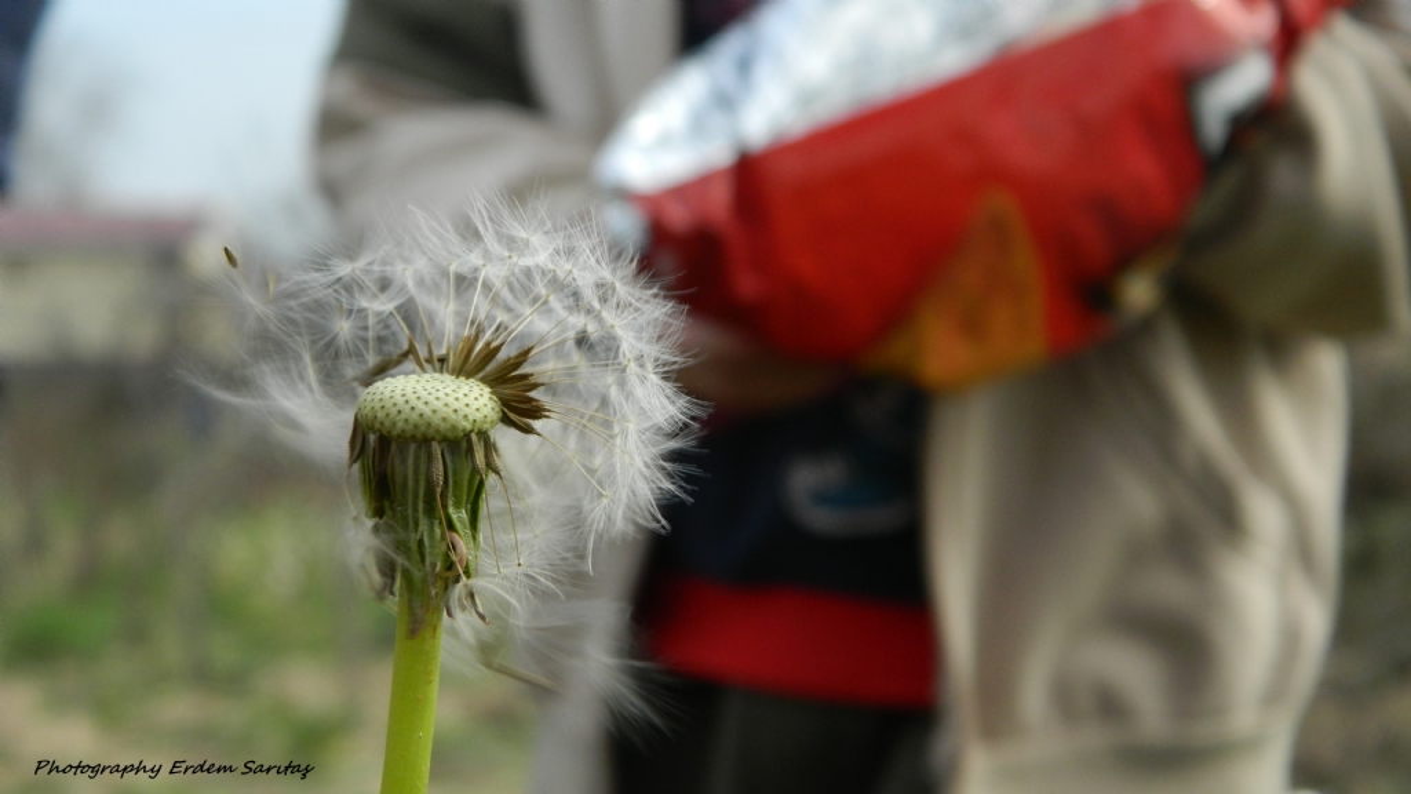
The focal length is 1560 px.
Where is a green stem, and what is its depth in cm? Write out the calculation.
Location: (411, 700)
Edge pixels: (405, 791), (411, 587)
Apparent size = sqrt((411 - 405)^2 + (791 - 587)^2) = 204 px
Physical size: about 1.5 cm
Depth = focal length * physical size / apparent size = 1560 * 1.5 / 204 = 11.5 cm
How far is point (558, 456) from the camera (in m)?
0.14
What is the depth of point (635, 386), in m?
0.14
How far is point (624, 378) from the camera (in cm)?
14.0
